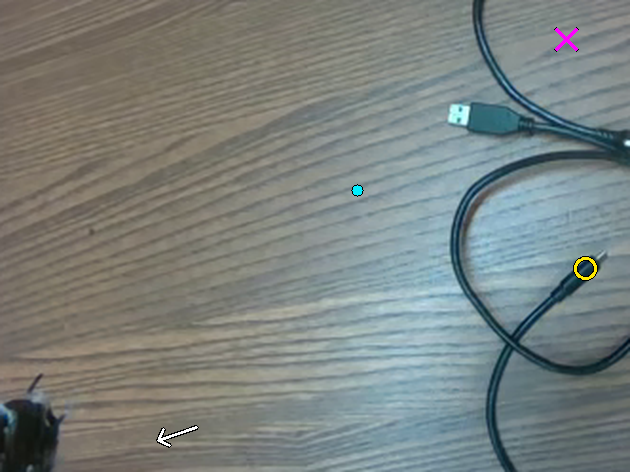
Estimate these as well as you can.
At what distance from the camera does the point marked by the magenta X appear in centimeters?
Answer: 33.0 centimetres
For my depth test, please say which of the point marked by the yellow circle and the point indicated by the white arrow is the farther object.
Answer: the point indicated by the white arrow
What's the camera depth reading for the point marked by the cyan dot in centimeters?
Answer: 36.4 centimetres
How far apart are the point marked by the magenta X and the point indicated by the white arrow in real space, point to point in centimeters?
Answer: 34.1 centimetres
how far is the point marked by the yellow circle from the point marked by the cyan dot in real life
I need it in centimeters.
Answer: 13.4 centimetres
